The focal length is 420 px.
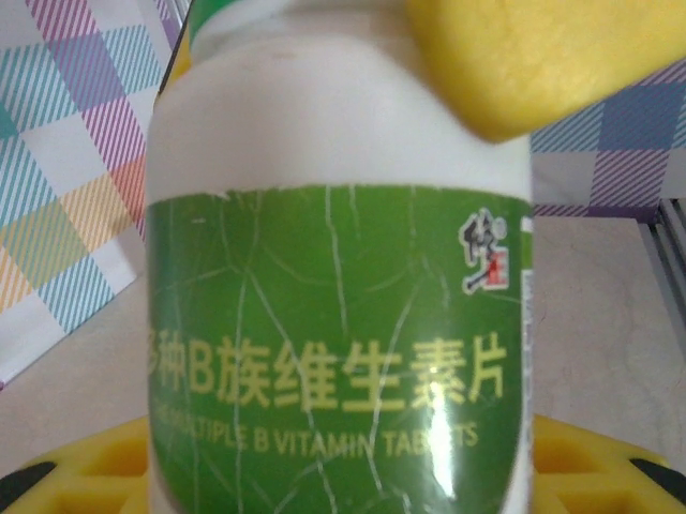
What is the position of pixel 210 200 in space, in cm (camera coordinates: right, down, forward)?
(-1.6, -0.7, 5.4)

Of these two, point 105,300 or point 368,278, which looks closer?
point 368,278

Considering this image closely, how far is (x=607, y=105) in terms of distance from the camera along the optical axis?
57.0 cm

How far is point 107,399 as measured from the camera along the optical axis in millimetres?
459

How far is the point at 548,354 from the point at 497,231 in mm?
410

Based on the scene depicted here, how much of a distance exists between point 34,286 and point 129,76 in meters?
0.346

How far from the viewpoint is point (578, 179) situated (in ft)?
2.083

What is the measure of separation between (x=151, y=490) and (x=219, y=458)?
1.6cm

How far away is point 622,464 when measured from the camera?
60mm

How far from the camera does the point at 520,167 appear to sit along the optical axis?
5.9 cm

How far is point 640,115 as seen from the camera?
561mm

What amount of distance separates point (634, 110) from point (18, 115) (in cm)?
79.3

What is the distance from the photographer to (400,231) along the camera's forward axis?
1.97 inches

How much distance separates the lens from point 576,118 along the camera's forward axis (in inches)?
23.31

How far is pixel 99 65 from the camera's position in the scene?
23.82 inches

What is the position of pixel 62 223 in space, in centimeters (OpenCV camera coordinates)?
(-37.2, -4.8, 56.6)

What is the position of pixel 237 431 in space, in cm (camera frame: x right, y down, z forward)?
(-1.2, 2.1, 5.1)

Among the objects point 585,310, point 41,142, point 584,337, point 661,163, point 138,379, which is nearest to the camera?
point 584,337

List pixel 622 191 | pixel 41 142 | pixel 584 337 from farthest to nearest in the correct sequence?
pixel 622 191
pixel 41 142
pixel 584 337

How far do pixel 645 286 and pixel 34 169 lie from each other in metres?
0.746

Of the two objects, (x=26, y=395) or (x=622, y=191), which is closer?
(x=26, y=395)

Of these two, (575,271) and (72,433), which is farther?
(575,271)

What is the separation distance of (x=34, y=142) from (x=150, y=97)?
0.699 ft
